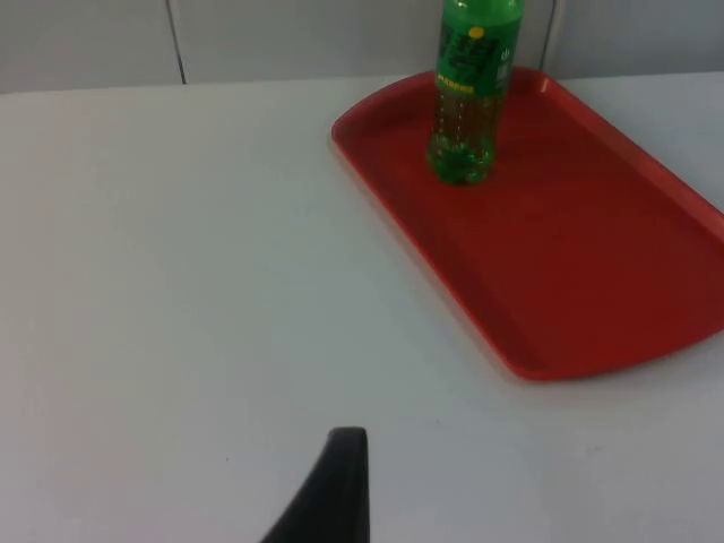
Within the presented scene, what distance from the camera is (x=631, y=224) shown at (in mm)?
602

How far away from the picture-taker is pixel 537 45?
764 mm

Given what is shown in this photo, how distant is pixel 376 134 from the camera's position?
685 mm

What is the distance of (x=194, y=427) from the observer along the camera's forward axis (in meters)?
0.458

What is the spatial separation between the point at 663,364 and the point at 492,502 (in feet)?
0.568

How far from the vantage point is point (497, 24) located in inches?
20.33

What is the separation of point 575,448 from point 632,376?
79mm

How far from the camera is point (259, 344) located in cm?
50.6

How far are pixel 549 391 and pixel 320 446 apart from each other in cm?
16.3

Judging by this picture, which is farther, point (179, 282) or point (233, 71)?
point (233, 71)

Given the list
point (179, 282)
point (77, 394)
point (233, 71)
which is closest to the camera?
point (77, 394)

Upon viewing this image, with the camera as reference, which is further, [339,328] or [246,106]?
[246,106]

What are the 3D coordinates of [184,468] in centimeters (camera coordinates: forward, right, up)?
(43.8, -11.4, -11.6)

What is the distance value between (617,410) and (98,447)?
13.49 inches

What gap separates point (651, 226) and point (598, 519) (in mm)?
282

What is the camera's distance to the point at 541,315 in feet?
1.736

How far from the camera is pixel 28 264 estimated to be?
21.90 inches

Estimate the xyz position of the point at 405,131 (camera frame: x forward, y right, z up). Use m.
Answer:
(0.690, 0.039, 0.151)

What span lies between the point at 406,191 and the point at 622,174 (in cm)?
20.4

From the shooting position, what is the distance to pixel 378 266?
0.564 meters

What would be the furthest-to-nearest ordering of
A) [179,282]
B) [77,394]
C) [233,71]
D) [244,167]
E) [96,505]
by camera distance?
[233,71] → [244,167] → [179,282] → [77,394] → [96,505]

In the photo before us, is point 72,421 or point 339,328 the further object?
point 339,328

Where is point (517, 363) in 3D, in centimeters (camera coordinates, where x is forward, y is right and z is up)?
(48.8, 10.6, -5.6)
